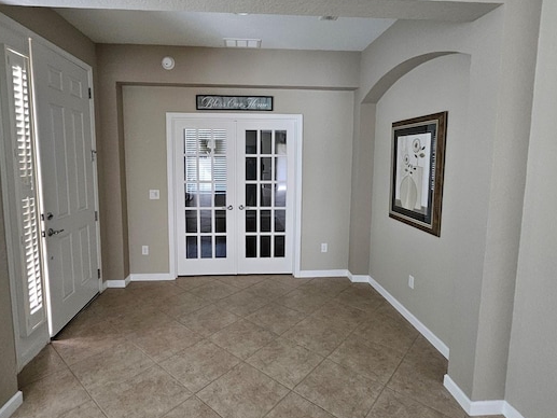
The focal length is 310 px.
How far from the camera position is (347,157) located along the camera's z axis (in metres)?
3.82

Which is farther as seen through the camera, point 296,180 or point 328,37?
point 296,180

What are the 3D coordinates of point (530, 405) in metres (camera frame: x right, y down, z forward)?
(1.36, 1.06, 1.83)

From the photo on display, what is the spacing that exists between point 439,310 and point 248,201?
222 cm

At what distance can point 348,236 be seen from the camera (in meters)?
3.99

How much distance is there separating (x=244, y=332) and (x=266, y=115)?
2.32 m

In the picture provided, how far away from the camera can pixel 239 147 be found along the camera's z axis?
12.0 feet

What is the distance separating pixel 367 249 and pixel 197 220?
208 cm

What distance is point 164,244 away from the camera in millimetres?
3703

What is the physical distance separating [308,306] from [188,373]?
139cm

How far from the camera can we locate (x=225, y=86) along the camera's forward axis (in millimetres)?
3383

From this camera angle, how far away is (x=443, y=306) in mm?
2558

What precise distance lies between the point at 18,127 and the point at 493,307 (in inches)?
126

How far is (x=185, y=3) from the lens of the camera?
1.57 metres

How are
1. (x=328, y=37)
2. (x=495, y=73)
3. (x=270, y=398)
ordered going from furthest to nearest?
(x=328, y=37) > (x=270, y=398) > (x=495, y=73)

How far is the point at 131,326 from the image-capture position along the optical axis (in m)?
2.76

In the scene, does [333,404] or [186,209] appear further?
[186,209]

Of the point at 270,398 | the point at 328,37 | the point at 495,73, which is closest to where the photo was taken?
the point at 495,73

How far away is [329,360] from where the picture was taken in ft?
7.91

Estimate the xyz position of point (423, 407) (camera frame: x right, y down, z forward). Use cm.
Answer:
(87, 119, 200)

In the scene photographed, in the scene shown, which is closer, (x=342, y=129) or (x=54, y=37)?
(x=54, y=37)

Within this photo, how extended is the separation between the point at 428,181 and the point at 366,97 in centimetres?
124

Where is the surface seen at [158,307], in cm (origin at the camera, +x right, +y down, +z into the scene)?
(-120, 97, 311)
